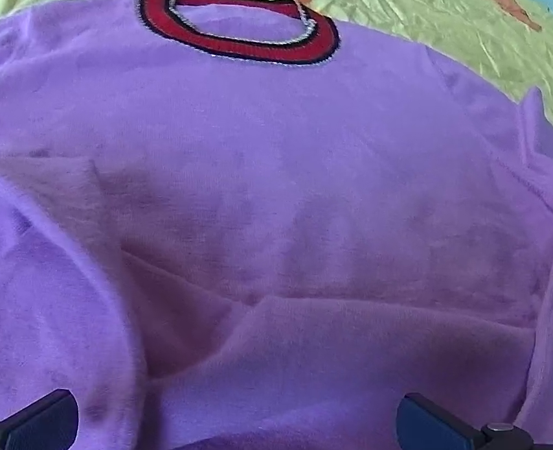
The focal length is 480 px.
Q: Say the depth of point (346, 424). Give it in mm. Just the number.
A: 206
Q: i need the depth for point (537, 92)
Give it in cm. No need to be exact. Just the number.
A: 42
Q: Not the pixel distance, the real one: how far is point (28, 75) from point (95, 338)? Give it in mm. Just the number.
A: 225
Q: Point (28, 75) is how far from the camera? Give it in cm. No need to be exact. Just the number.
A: 30
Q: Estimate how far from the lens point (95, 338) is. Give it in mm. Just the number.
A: 165
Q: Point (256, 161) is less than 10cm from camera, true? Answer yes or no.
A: No
